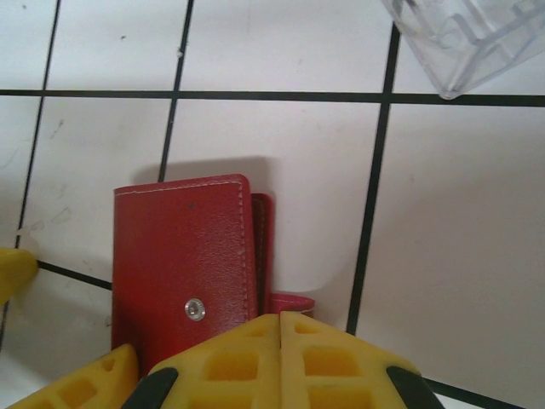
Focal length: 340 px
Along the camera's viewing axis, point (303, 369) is 6.3 cm out.
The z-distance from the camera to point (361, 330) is 12.4 cm.
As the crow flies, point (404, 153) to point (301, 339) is 8.1 cm.
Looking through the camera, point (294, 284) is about 13.5 cm away.
